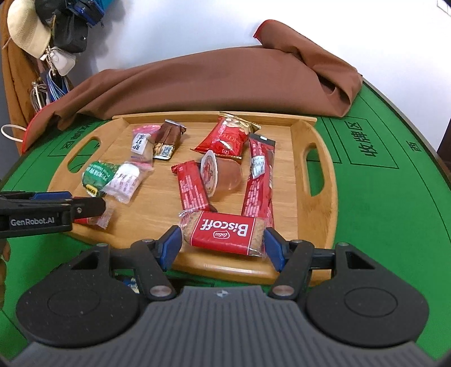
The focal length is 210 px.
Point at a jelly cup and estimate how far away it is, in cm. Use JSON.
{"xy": [223, 175], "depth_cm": 21.2}
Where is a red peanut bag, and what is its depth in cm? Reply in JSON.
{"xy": [225, 135], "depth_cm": 24.7}
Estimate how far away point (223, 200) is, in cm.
22.0
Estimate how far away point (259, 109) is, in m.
0.37
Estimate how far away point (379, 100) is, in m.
0.43
